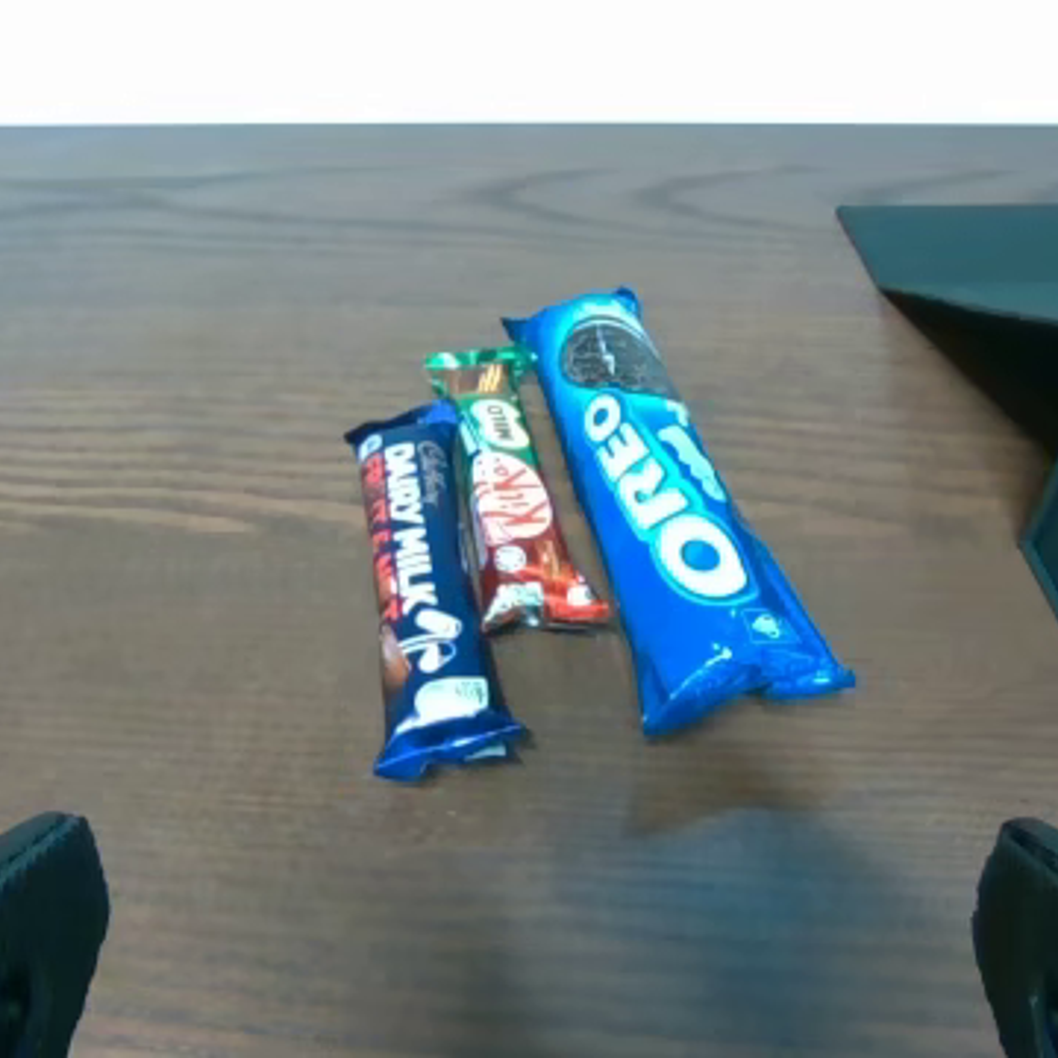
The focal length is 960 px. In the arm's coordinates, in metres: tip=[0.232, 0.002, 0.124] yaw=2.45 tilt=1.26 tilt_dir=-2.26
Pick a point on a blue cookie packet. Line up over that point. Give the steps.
Blue cookie packet: at (718, 627)
Going straight down, the gripper lands: below the picture
Error right in the picture ≈ 0.050 m
Error up in the picture ≈ 0.120 m
Picture right, in the arm's axes = (cos(yaw), sin(yaw)) = (cos(2.45), sin(2.45)) = (-0.770, 0.638)
Picture up, in the arm's axes = (-sin(yaw), cos(yaw)) = (-0.638, -0.770)
Move = error right × picture right + error up × picture up = 0.050 × (-0.770, 0.638) + 0.120 × (-0.638, -0.770) = (-0.115, -0.060) m
New position = tip + move = (0.232, 0.002) + (-0.115, -0.060) = (0.117, -0.058) m
Distance to move = √((-0.115)² + (-0.060)²) = 0.130 m
Already lined up (within 0.02 m)? 0.130 ≥ 0.02, so no
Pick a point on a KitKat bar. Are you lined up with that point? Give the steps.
KitKat bar: at (536, 589)
Going straight down, the gripper lands: below the picture
Error right in the picture ≈ 0.001 m
Error up in the picture ≈ 0.149 m
Picture right, in the arm's axes = (cos(yaw), sin(yaw)) = (cos(2.45), sin(2.45)) = (-0.770, 0.638)
Picture up, in the arm's axes = (-sin(yaw), cos(yaw)) = (-0.638, -0.770)
Move = error right × picture right + error up × picture up = 0.001 × (-0.770, 0.638) + 0.149 × (-0.638, -0.770) = (-0.096, -0.114) m
New position = tip + move = (0.232, 0.002) + (-0.096, -0.114) = (0.136, -0.112) m
Distance to move = √((-0.096)² + (-0.114)²) = 0.149 m
Lined up (within 0.02 m)? 0.149 ≥ 0.02, so no
